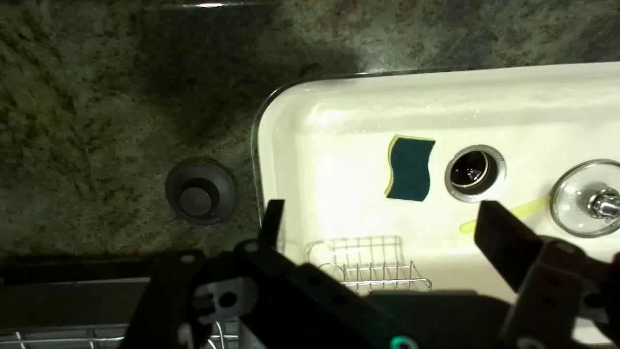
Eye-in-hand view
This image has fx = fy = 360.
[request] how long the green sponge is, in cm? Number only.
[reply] 11.9
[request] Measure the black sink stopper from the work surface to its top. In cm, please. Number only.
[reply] 3.3
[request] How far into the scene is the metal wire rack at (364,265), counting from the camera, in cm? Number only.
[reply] 71.5
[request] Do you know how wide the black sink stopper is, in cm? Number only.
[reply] 8.2
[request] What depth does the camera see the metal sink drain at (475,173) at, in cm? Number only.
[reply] 66.7
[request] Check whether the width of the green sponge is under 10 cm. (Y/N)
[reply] Y
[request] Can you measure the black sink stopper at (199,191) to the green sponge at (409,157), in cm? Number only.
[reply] 38.8
